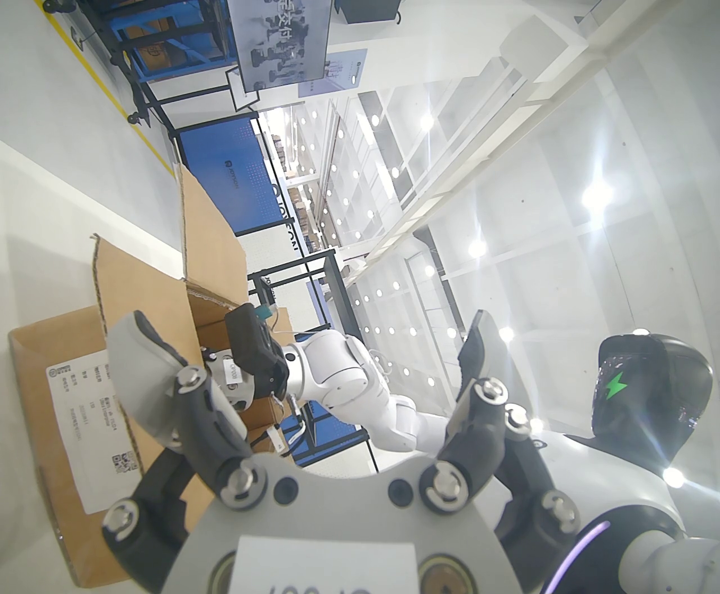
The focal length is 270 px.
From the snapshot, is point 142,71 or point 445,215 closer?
point 142,71

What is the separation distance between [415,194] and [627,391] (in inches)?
229.82

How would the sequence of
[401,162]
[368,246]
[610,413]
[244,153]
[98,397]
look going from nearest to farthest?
1. [98,397]
2. [610,413]
3. [244,153]
4. [401,162]
5. [368,246]

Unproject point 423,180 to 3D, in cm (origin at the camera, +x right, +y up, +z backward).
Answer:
(160.1, 244.4, -538.4)

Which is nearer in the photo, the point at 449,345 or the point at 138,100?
the point at 138,100

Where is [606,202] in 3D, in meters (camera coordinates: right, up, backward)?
(3.993, 1.519, -3.839)

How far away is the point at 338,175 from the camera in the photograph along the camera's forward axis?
6345mm

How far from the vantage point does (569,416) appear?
472.3 cm

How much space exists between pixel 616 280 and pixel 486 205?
2417 millimetres

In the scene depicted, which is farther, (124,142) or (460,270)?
(460,270)

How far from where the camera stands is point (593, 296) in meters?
3.944

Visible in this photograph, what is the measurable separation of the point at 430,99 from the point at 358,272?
390.4cm

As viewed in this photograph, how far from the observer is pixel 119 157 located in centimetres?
180.3

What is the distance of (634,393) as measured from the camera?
449 millimetres

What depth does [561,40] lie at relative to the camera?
2631mm

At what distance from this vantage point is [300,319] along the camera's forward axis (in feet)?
10.628

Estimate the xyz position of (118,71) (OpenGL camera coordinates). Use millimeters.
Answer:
(-1966, 2010, -2113)

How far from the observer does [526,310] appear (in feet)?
16.268

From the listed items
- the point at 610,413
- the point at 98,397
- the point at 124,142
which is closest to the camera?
the point at 98,397

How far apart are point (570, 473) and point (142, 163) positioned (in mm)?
3045

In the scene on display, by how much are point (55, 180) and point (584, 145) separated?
5748 millimetres

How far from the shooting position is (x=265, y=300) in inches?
44.59

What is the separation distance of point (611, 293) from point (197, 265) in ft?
18.282
